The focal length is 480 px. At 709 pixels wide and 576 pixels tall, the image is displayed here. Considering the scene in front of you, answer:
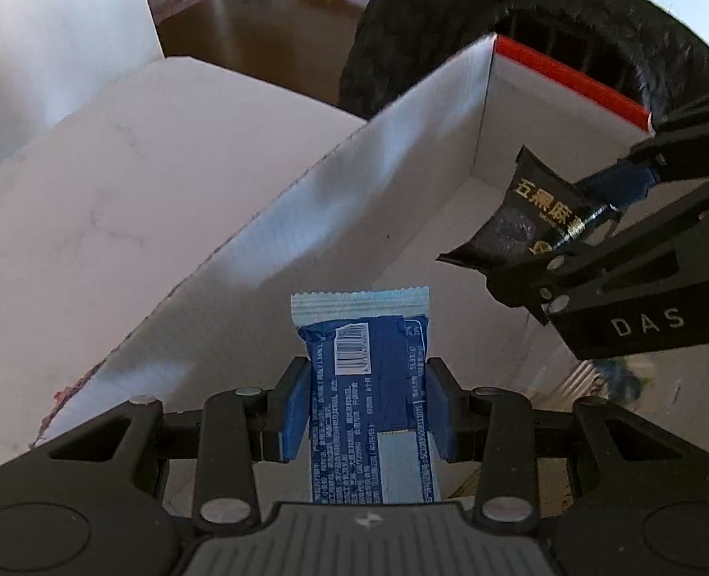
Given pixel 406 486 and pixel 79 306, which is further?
pixel 79 306

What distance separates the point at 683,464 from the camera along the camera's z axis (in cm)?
6.1

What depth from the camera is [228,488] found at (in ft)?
0.222

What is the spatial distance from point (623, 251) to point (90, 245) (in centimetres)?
31.7

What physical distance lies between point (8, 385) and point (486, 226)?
0.296 m

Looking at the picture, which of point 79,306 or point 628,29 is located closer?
point 79,306

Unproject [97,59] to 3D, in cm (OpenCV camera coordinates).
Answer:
(-61.9, -53.1, 93.5)

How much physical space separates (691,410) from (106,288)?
0.363 meters

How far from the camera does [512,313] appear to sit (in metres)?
0.256

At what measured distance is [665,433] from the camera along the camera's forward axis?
7.4 centimetres

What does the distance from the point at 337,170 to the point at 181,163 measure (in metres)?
0.203

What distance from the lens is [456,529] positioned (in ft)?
0.193

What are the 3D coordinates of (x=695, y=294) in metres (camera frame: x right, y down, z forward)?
(0.074, 0.003, 0.086)

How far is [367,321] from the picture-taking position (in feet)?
0.534

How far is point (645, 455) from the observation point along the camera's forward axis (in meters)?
0.073

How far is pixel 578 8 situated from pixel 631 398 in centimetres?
42.7

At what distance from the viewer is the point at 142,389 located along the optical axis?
0.502 feet

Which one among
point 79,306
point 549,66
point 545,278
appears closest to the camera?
point 545,278

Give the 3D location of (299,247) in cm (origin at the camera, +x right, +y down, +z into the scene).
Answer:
(-2.2, -1.6, 19.1)

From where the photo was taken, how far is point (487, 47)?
21.8 cm

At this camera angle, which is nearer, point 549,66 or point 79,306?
point 549,66

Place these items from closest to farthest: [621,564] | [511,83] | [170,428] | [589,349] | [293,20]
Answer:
[621,564] → [170,428] → [589,349] → [511,83] → [293,20]

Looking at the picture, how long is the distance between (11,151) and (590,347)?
1.176 meters
